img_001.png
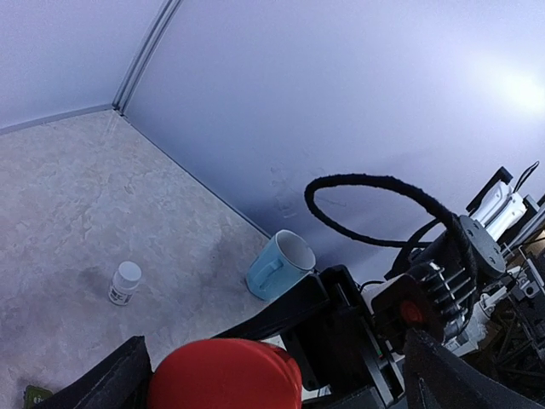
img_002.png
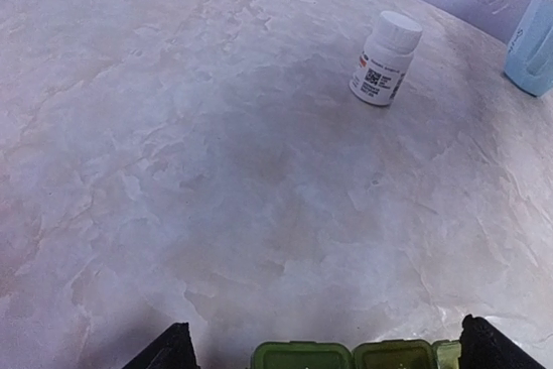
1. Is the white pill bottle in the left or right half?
Right.
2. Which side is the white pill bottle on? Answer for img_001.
Left.
